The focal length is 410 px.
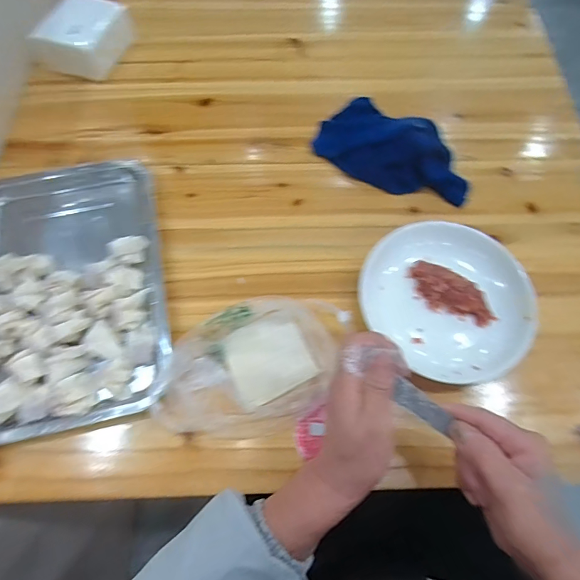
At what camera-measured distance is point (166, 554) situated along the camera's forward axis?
0.303m

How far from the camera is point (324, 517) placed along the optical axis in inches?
11.67

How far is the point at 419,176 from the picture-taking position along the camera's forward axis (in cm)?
50.5

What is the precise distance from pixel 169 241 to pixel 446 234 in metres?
0.307

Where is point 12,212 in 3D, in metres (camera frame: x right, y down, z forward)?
(-0.318, -0.089, 0.473)

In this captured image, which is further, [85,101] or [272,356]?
[85,101]

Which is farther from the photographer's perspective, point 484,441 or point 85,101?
point 85,101

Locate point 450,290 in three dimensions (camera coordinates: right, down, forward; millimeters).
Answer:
(169, 0, 426)

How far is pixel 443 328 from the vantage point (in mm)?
423

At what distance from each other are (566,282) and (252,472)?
0.409 m

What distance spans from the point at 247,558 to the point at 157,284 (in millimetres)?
271

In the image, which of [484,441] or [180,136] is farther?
[180,136]

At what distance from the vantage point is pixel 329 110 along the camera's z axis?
1.857 ft

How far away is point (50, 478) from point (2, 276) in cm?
21.1

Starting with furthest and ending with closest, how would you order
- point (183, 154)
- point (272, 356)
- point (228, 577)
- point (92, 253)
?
point (183, 154)
point (92, 253)
point (272, 356)
point (228, 577)

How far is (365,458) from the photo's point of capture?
29.6 cm

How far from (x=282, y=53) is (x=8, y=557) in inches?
30.72

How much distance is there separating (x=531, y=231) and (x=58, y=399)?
54.9 centimetres

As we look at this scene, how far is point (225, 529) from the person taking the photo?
0.967ft

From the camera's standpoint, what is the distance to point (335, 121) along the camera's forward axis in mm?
535

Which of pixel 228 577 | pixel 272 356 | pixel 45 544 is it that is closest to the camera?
pixel 228 577

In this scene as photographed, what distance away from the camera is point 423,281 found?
434 mm

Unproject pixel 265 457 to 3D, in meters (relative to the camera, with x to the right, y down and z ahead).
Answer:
(-0.023, 0.158, 0.385)
